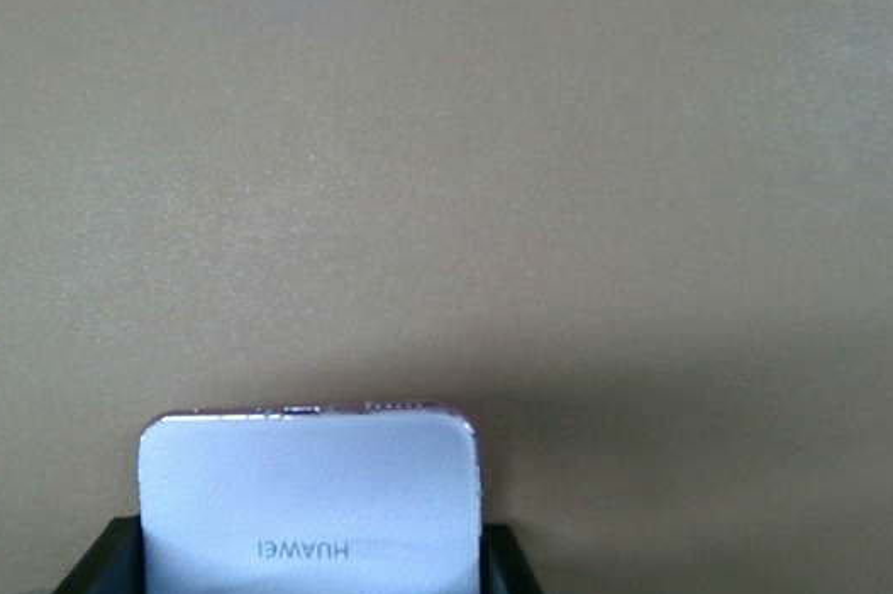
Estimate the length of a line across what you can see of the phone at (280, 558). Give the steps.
Real size: about 7.0 cm
Opposite edges: (147, 560), (479, 556)
Size in pixels = sqrt((479 - 147)^2 + (560 - 556)^2) = 332 px
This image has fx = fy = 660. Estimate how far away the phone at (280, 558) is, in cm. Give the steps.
Distance from the camera = focal length * real size / size in pixels = 660 * 7.0 / 332 = 13.9 cm
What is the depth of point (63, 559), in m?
0.161
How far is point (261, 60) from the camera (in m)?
0.160
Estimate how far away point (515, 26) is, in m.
0.156
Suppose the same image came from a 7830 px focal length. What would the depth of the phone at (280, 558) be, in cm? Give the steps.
Distance from the camera = focal length * real size / size in pixels = 7830 * 7.0 / 332 = 165.1 cm
